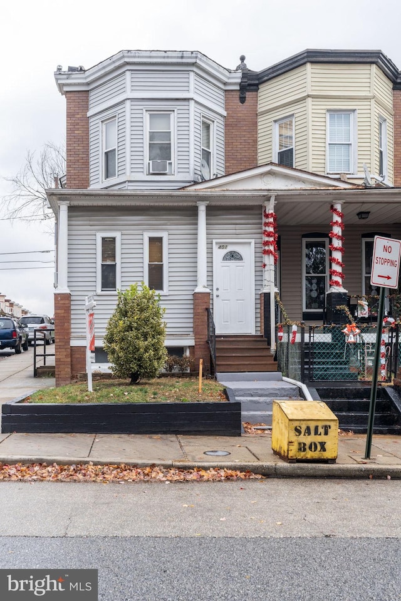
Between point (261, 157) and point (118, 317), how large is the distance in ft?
27.5

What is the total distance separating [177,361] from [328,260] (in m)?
5.97

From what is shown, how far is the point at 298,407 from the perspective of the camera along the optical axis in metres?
7.89

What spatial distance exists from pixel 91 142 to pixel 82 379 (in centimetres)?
758

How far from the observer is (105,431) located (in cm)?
919

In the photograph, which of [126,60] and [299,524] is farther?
[126,60]

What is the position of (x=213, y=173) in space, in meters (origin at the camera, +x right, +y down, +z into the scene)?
(0.37, -3.69, 16.66)

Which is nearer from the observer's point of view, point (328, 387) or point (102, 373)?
point (328, 387)

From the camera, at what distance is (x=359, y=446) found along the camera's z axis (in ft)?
29.1

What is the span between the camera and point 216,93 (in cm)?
1698

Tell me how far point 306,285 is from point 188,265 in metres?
4.07

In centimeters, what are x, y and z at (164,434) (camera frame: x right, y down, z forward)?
(-59, 218, 932)

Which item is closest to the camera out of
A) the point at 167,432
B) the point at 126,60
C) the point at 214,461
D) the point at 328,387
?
the point at 214,461

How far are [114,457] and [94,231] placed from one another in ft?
25.0

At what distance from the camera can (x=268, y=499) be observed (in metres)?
6.21

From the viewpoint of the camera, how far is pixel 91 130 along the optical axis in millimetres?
17062

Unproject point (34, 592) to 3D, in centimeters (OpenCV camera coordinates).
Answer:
(-110, 194, 380)

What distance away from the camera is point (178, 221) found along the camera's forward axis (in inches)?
561

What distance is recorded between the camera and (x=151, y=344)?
10.9 m

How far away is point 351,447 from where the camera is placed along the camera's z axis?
8805 millimetres

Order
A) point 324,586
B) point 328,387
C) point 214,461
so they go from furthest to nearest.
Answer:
point 328,387
point 214,461
point 324,586

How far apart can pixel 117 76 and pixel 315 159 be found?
6.13 metres

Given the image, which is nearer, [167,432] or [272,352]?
[167,432]
